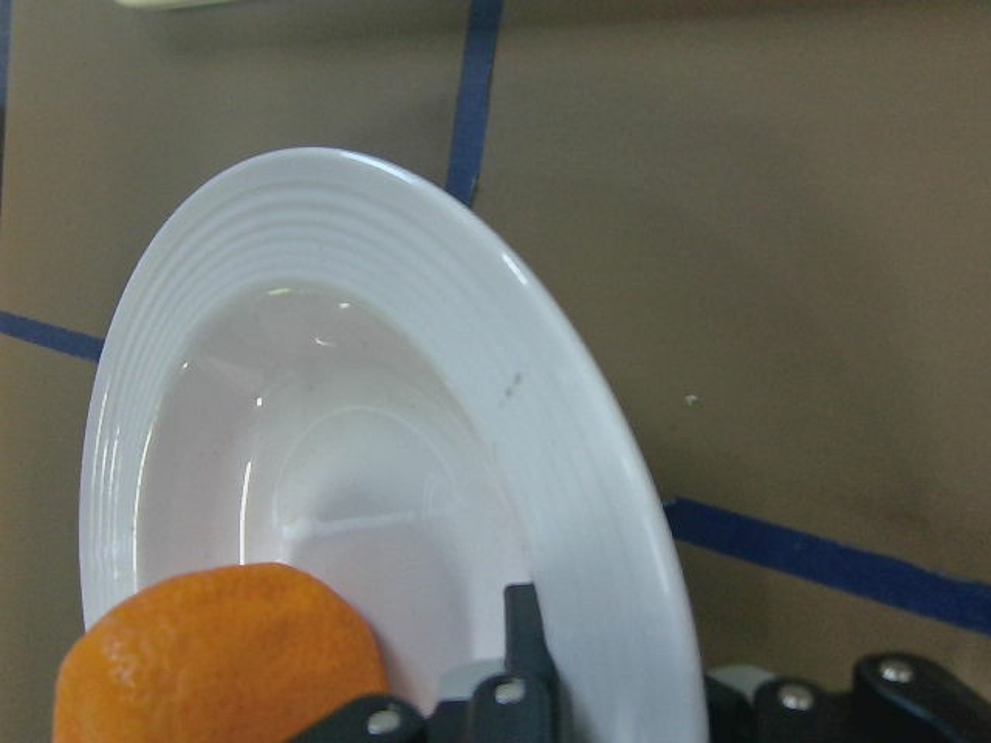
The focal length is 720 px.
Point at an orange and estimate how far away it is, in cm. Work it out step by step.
Pixel: (239, 653)
Edges: (68, 653), (378, 653)
Size in pixels = 378 − 68 = 310 px
Physical size ≈ 6.9 cm
Distance from the camera = focal length × physical size / size in pixels = 720 × 6.9 / 310 = 16.0 cm
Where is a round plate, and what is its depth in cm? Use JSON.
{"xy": [346, 390], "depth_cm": 17.9}
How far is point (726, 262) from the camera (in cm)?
15.9
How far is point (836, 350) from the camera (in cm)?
14.9
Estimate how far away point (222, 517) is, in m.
0.21
